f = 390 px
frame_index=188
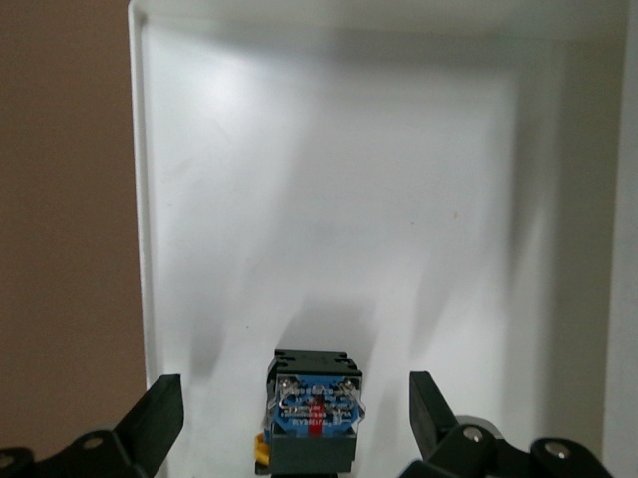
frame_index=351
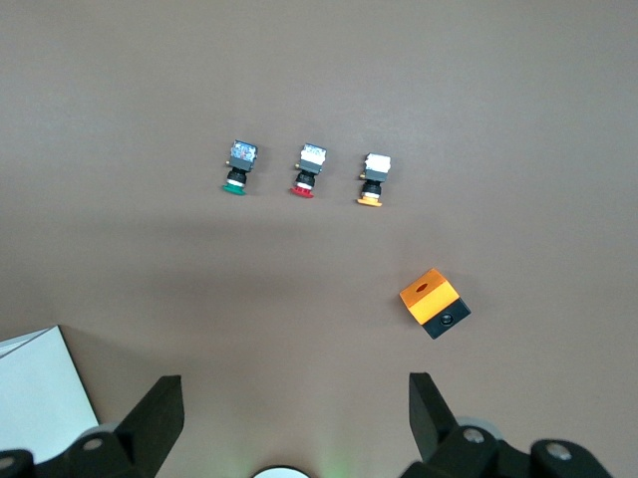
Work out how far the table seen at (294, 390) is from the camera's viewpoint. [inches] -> 26.8 inches
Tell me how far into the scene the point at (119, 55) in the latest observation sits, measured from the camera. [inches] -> 22.8 inches
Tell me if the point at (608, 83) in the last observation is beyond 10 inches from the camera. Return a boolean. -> True
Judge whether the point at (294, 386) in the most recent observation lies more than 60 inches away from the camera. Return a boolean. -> False
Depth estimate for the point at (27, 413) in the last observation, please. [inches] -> 21.5 inches
